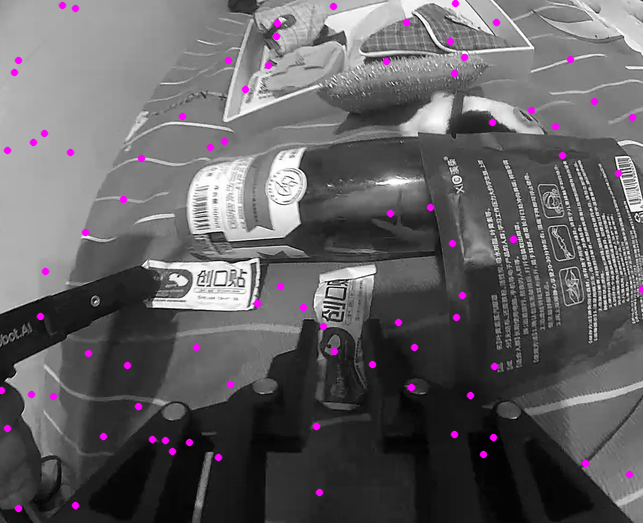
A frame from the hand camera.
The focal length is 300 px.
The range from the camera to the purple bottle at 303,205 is 12 cm.
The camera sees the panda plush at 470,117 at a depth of 10 cm.
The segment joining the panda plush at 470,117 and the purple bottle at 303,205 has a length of 8 cm.
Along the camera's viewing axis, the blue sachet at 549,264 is 8 cm out.
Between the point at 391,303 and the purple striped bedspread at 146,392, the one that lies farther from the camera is the purple striped bedspread at 146,392.
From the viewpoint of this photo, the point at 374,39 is 18 cm away.
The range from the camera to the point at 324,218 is 12 cm.
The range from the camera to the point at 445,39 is 16 cm.
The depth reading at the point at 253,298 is 14 cm.
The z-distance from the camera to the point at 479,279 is 9 cm.
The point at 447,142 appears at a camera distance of 10 cm.
